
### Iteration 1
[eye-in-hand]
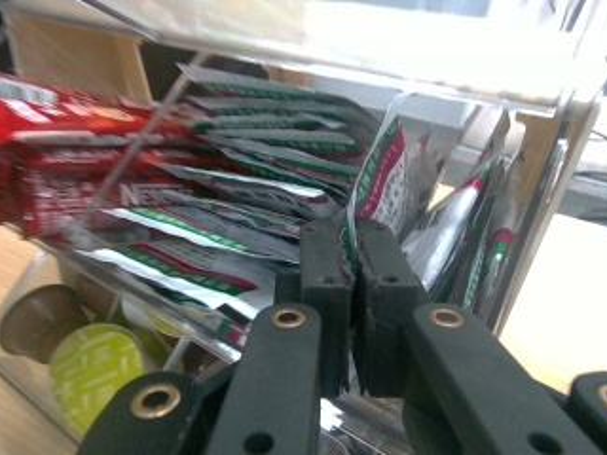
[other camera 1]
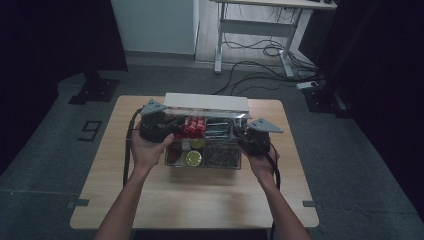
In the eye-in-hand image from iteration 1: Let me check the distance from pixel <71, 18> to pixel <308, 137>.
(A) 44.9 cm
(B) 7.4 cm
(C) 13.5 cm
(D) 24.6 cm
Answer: (C)

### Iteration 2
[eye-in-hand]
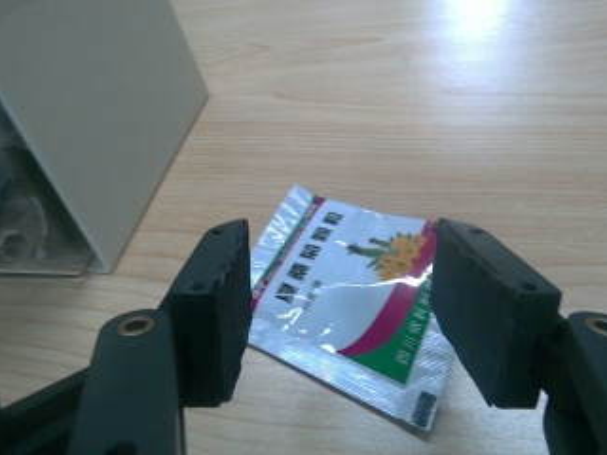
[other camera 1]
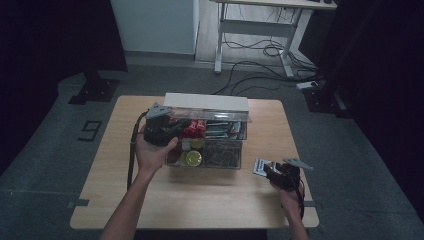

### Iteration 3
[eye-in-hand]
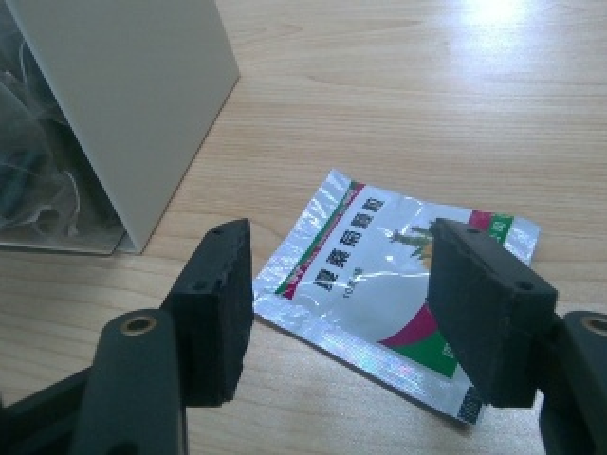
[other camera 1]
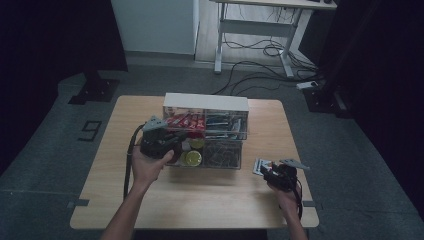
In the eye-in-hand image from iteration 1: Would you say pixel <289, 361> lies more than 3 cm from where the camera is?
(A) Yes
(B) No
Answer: (A)
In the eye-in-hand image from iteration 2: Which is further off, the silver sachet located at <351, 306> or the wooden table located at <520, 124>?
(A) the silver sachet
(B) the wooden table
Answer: (B)
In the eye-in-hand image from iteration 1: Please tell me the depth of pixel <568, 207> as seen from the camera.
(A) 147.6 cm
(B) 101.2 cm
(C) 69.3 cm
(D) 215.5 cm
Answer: (A)
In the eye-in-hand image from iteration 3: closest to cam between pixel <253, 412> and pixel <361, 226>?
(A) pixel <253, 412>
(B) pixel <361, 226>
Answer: (A)
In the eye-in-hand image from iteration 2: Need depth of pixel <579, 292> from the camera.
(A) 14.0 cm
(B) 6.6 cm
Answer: (A)
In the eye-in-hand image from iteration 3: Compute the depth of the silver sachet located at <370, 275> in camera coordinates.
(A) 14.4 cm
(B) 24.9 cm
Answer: (A)
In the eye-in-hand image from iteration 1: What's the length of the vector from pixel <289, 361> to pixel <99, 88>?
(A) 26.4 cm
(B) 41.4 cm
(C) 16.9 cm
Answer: (A)
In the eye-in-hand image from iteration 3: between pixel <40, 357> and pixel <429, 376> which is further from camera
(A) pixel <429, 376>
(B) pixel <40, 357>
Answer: (B)
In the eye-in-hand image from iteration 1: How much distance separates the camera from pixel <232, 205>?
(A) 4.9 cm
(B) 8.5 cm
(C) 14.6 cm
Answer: (C)
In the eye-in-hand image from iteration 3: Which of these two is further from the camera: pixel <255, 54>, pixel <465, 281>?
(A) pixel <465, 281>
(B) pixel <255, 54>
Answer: (B)
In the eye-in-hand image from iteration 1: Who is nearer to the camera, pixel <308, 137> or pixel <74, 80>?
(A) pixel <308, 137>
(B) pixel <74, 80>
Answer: (A)
